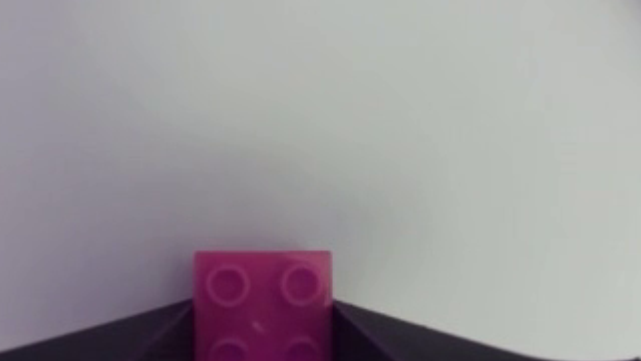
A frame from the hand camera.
In the depth comparison of the spot at [199, 187] and the magenta square four-stud brick at [263, 319], the closer one is the magenta square four-stud brick at [263, 319].
As far as I can tell, the spot at [243, 349] is 9.3 centimetres from the camera.
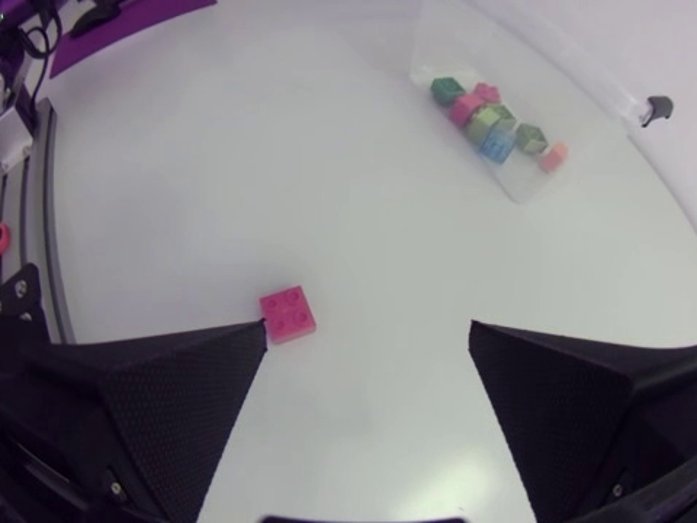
In the depth comparison of the red brick at [288, 314] and the spot at [446, 38], the closer one is the red brick at [288, 314].
As far as I can tell, the spot at [301, 183] is 28.8 centimetres from the camera.
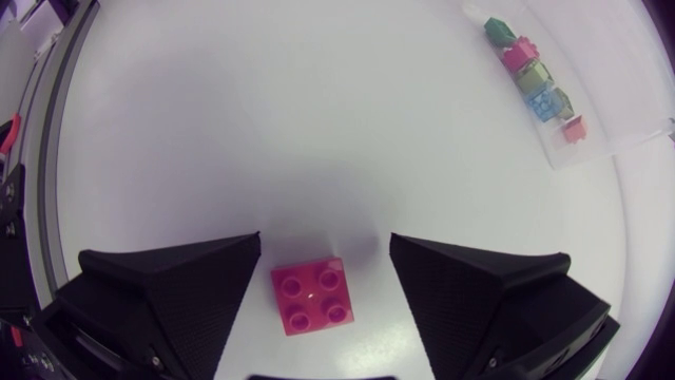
In the depth comparison of the spot at [517, 160] and the pink-red duplo brick at [313, 296], the closer one is the pink-red duplo brick at [313, 296].
As far as I can tell, the spot at [270, 300] is 10.7 centimetres from the camera.
